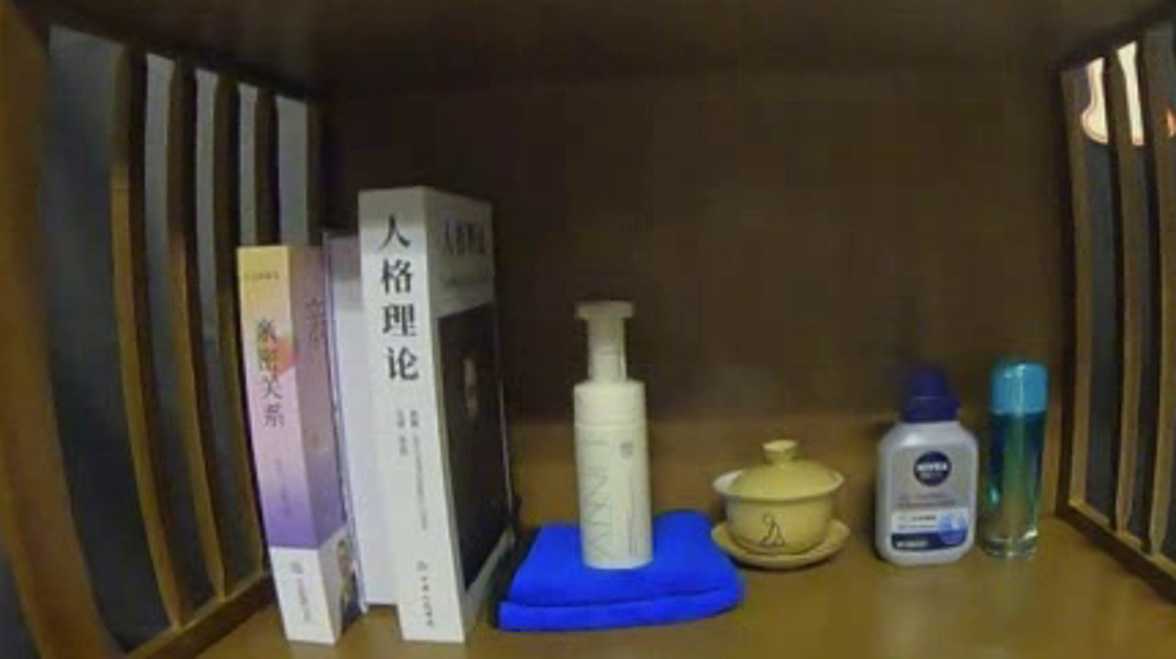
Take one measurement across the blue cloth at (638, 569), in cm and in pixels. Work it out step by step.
True span ≈ 12.5 cm
Edge pixels: (508, 582), (732, 561)
Span in the image = sqrt((732 - 508)^2 + (582 - 561)^2) = 225 px
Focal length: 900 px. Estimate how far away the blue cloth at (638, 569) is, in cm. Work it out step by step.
Depth = focal length * true span / span in the image = 900 * 12.5 / 225 = 50.0 cm
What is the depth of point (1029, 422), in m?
0.51
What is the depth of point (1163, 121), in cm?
44.8
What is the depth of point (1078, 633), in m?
0.41
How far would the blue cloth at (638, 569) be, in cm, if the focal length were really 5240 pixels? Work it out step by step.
Depth = focal length * true span / span in the image = 5240 * 12.5 / 225 = 291.1 cm
